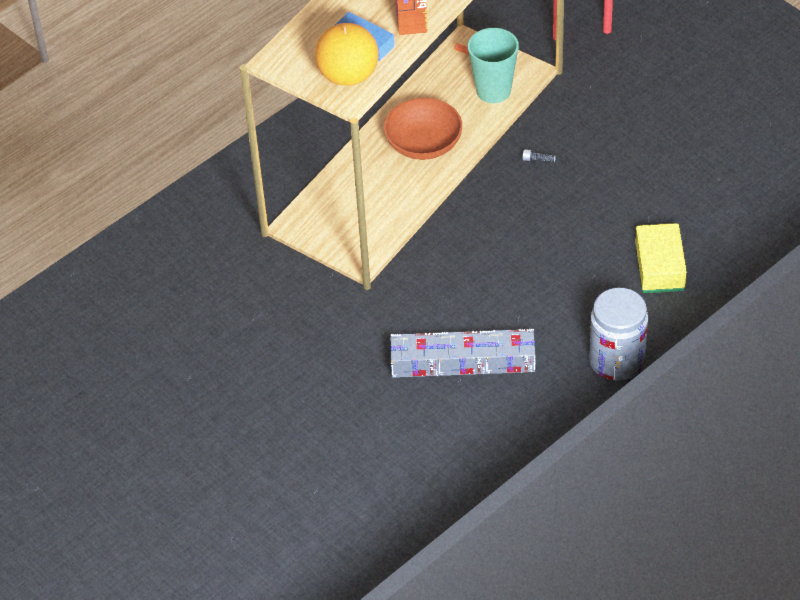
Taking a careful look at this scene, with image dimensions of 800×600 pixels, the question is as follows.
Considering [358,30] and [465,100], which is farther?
[465,100]

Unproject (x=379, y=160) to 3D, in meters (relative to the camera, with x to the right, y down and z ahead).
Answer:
(-0.029, -0.197, 3.248)

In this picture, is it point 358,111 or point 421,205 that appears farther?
point 421,205

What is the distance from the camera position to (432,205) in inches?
125.61

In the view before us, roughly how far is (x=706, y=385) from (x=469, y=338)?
0.342 m

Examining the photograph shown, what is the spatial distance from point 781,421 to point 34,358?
0.999 m

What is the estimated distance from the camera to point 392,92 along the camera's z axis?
3342 millimetres

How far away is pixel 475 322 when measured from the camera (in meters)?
3.065

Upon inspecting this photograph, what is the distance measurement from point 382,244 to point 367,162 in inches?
6.09

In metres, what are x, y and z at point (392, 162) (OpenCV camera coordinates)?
(-0.011, -0.194, 3.245)

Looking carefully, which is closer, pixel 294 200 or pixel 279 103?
pixel 294 200

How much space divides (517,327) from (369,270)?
0.213m

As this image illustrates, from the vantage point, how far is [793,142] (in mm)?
3249

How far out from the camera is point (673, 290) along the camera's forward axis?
10.114ft

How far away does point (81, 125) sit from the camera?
4624 millimetres

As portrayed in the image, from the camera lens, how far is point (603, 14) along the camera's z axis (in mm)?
3428

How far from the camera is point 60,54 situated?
475.5 cm
